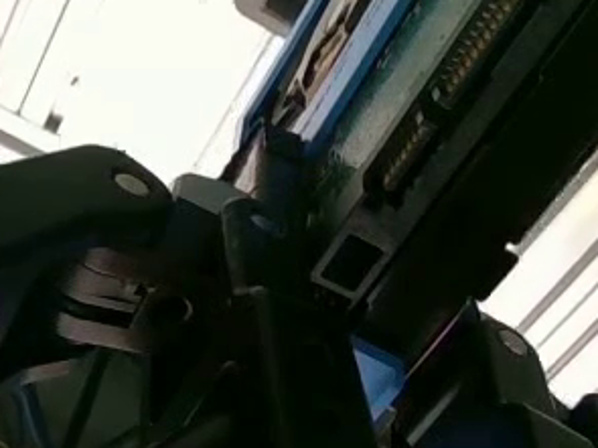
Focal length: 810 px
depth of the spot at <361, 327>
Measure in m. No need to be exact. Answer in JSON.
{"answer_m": 0.13}

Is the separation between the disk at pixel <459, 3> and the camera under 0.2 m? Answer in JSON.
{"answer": true}

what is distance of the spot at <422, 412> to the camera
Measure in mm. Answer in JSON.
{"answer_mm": 129}

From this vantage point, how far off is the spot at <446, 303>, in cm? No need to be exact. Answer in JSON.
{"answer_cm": 12}

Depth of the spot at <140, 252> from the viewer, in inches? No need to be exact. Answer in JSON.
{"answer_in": 4}

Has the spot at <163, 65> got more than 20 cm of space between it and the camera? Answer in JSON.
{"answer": true}

